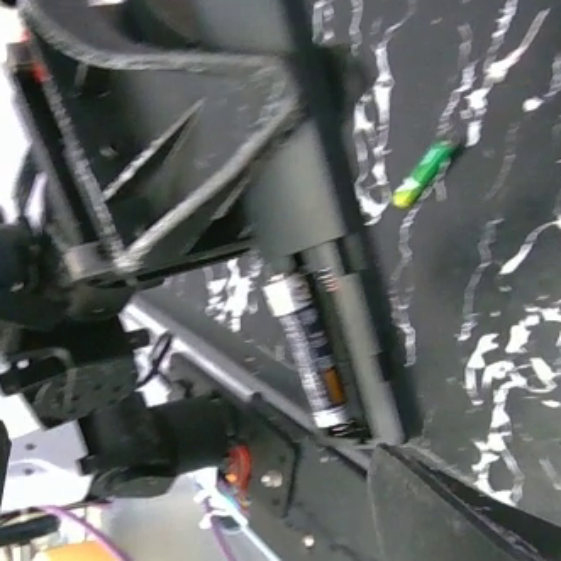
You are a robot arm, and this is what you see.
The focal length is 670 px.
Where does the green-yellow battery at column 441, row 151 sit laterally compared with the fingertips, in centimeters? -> About 13 cm right.
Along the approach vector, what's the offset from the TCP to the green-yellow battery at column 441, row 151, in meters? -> About 0.23 m.
